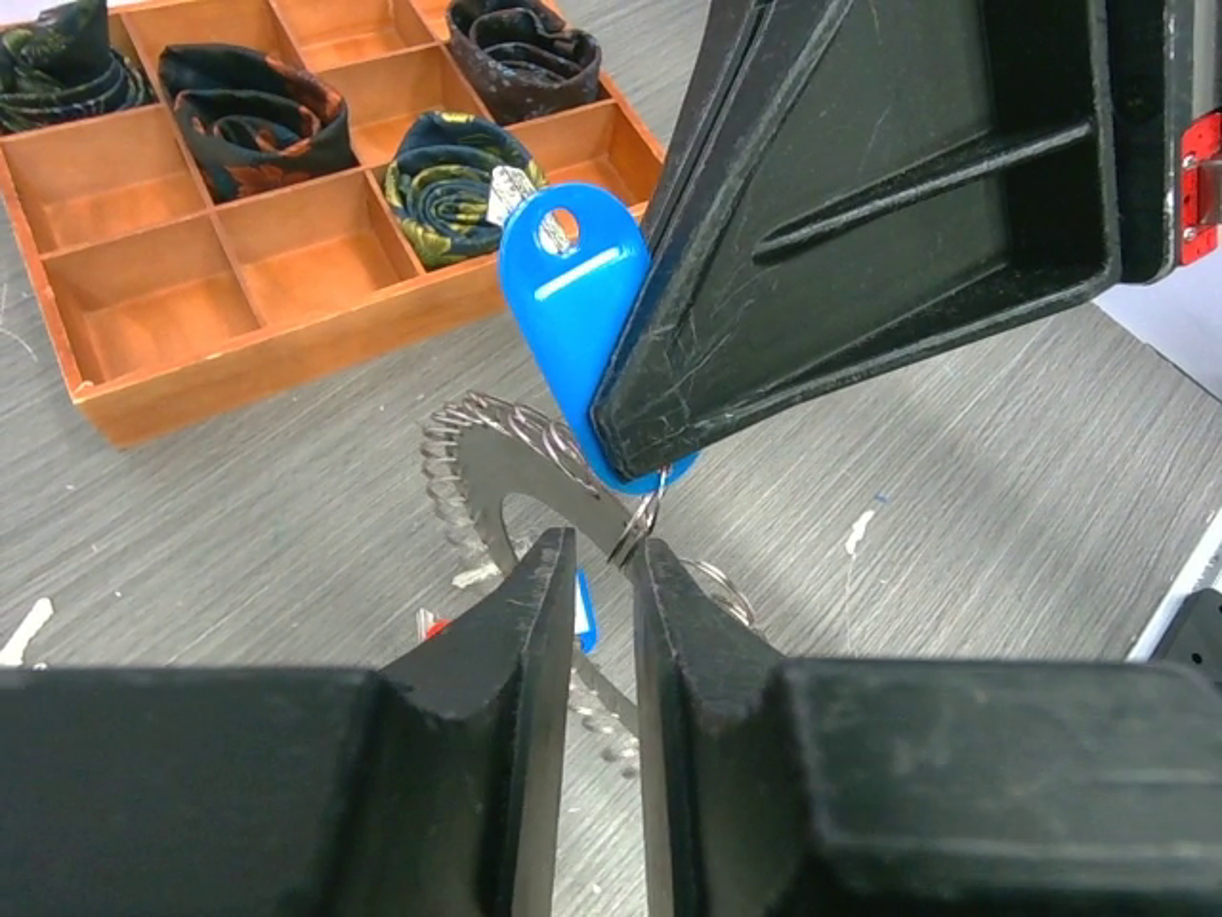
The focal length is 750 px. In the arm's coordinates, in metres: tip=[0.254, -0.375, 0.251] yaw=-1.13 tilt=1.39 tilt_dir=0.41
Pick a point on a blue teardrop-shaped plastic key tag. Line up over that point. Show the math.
Blue teardrop-shaped plastic key tag: pixel (569, 297)
Where the gripper would land: (600, 547)
Gap right in the image: about -0.013 m
Gap up in the image: about 0.012 m
Image right, in the arm's axes = (cos(yaw), sin(yaw)) = (cos(-1.13), sin(-1.13)) = (0.427, -0.904)
Image up, in the arm's axes = (-sin(yaw), cos(yaw)) = (0.904, 0.427)
Move = gap right * image right + gap up * image up = -0.013 * (0.427, -0.904) + 0.012 * (0.904, 0.427) = (0.005, 0.017) m
Target = tip + move = (0.254, -0.375) + (0.005, 0.017) = (0.259, -0.358) m
Length of the move = sqrt(0.005^2 + 0.017^2) = 0.018 m
Lined up before moving (within 0.02 m)? 0.018 < 0.02, so yes
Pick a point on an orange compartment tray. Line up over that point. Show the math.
Orange compartment tray: pixel (188, 306)
Where the gripper would land: (600, 547)
Gap right in the image: about -0.204 m
Gap up in the image: about 0.218 m
Image right, in the arm's axes = (cos(yaw), sin(yaw)) = (cos(-1.13), sin(-1.13)) = (0.427, -0.904)
Image up, in the arm's axes = (-sin(yaw), cos(yaw)) = (0.904, 0.427)
Move = gap right * image right + gap up * image up = -0.204 * (0.427, -0.904) + 0.218 * (0.904, 0.427) = (0.110, 0.278) m
Target = tip + move = (0.254, -0.375) + (0.110, 0.278) = (0.364, -0.097) m
Length of the move = sqrt(0.110^2 + 0.278^2) = 0.299 m
Lined up before moving (within 0.02 m)? 0.299 >= 0.02, so no
